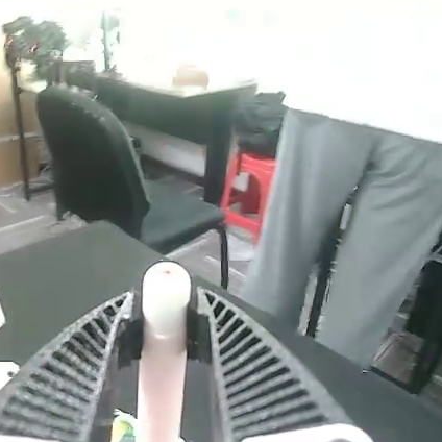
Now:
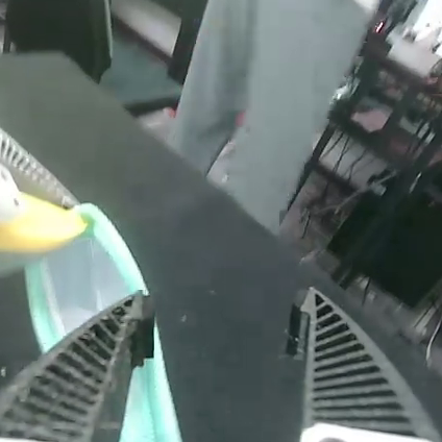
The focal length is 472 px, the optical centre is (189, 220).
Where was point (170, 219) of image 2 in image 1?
hidden
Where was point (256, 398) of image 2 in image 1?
out of view
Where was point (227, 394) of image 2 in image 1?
out of view
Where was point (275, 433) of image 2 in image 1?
out of view
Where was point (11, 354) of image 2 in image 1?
out of view
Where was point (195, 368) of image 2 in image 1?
out of view
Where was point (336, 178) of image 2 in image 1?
hidden
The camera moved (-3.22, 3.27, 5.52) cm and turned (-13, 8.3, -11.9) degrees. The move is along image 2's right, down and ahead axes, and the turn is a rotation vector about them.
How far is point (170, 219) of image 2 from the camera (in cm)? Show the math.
Match in image 1: hidden, so can't triangulate
Depth ≈ 53.2 cm
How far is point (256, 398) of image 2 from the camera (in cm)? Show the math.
Match in image 1: out of view, so can't triangulate
Depth ≈ 39.9 cm
